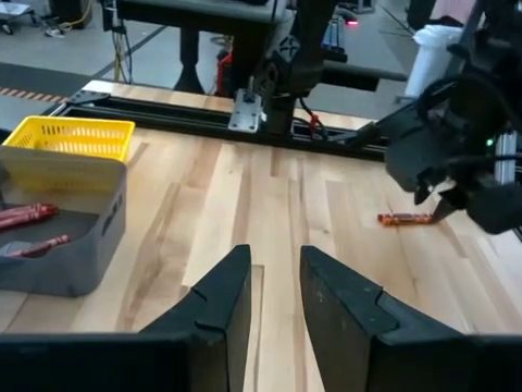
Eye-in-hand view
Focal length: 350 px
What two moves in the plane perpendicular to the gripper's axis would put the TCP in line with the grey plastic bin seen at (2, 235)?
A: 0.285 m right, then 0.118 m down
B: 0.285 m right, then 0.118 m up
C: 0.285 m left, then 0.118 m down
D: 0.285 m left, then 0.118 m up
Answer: C
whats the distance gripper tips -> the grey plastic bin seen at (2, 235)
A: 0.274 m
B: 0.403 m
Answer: B
